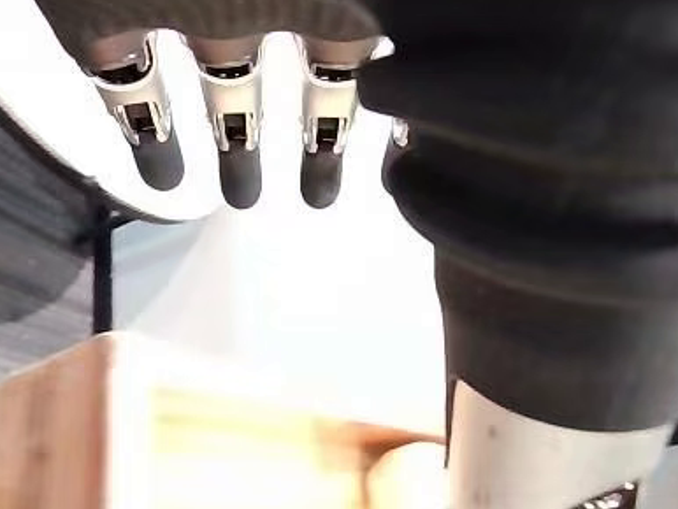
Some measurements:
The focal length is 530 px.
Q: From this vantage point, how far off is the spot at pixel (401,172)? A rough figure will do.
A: ~8 centimeters
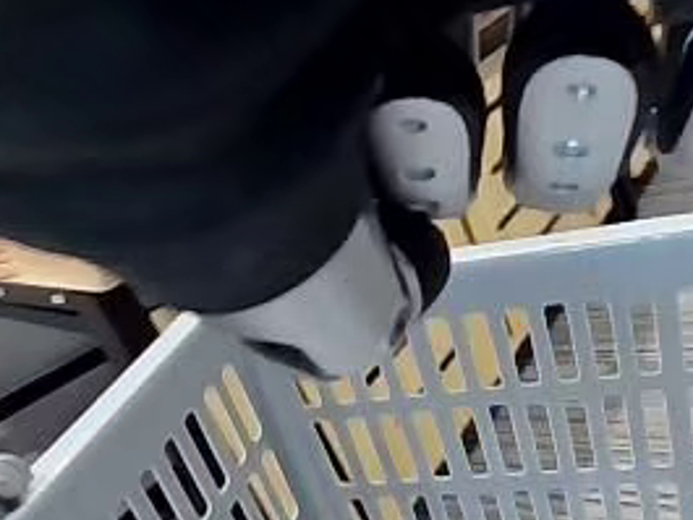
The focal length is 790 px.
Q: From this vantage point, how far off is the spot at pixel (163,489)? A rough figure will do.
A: ~26 centimeters
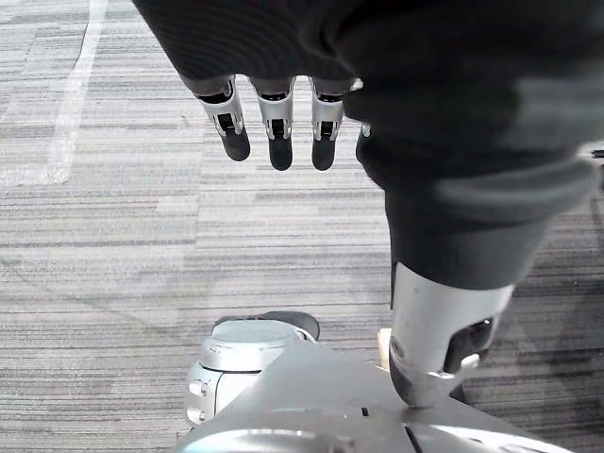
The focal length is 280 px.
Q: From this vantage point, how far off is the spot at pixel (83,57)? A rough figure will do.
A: ~72 centimeters
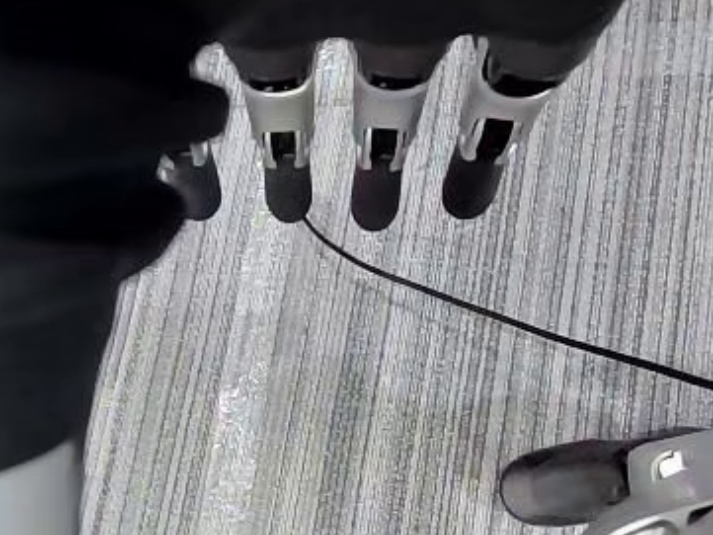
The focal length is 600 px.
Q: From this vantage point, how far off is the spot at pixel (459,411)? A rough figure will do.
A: ~58 centimeters
